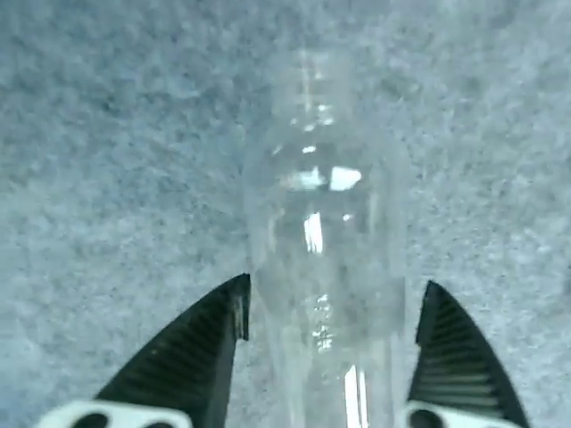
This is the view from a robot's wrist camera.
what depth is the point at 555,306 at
approximately 5.4 inches
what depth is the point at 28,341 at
approximately 6.4 inches
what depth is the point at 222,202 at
approximately 5.0 inches
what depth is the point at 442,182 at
approximately 4.7 inches
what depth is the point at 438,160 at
approximately 4.6 inches
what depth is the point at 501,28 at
approximately 4.0 inches
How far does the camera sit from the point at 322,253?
approximately 4.9 inches
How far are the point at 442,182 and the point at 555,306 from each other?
approximately 2.5 inches
